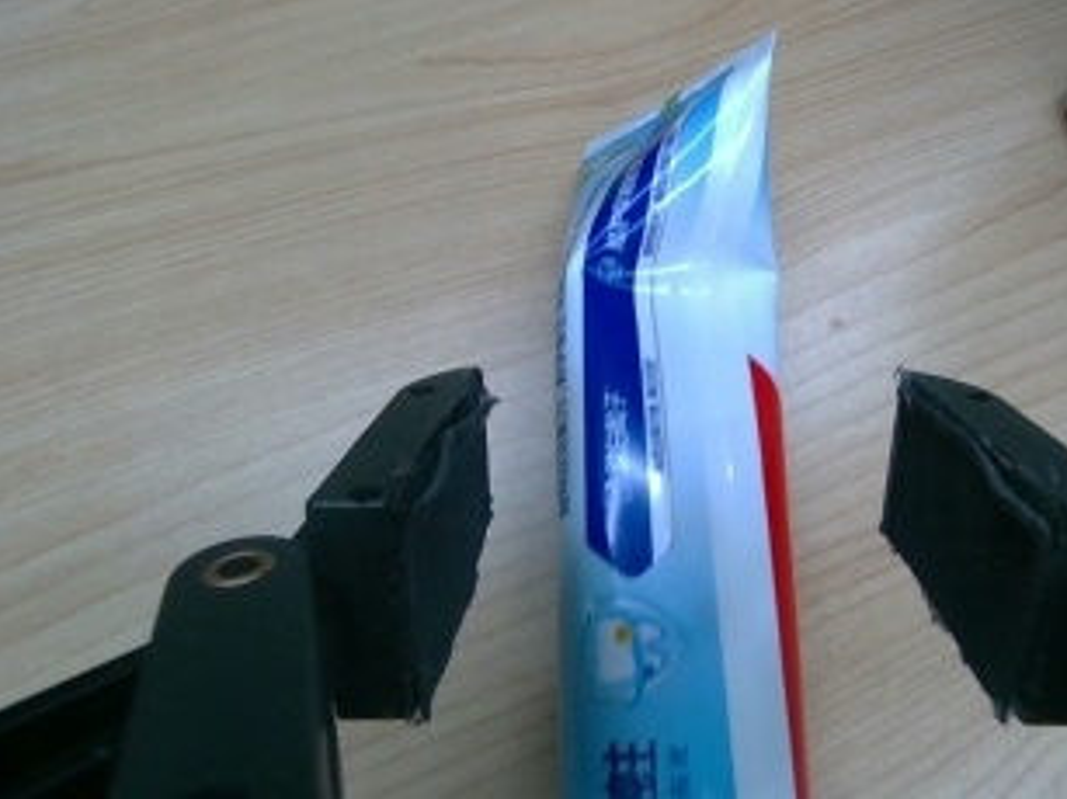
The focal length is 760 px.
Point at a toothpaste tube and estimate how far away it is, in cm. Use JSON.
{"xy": [682, 689], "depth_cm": 11.4}
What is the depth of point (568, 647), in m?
0.121
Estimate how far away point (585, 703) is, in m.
0.114
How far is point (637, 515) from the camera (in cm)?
12.4
